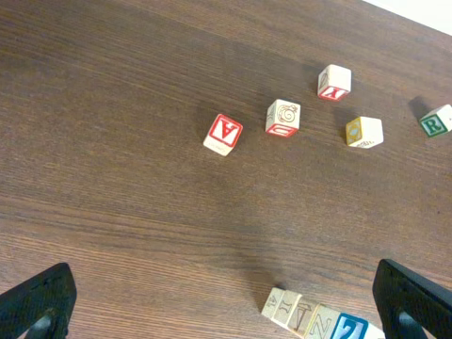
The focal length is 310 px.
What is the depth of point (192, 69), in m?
0.37
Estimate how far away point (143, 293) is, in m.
0.30
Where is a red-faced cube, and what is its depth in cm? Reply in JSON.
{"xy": [283, 111], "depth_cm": 35.2}
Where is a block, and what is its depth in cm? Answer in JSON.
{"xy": [220, 139], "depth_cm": 32.4}
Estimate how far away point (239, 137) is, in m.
0.37
